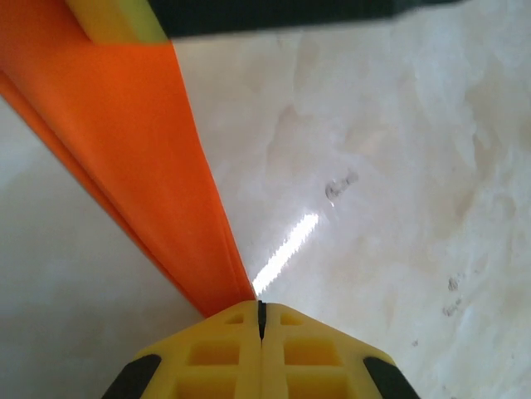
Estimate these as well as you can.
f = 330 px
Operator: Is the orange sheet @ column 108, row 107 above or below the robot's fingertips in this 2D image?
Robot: above
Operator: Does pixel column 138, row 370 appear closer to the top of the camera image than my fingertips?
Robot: no
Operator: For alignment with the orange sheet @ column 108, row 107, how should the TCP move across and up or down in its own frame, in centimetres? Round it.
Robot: left 4 and up 6
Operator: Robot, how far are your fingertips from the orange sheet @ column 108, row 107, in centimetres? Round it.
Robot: 7
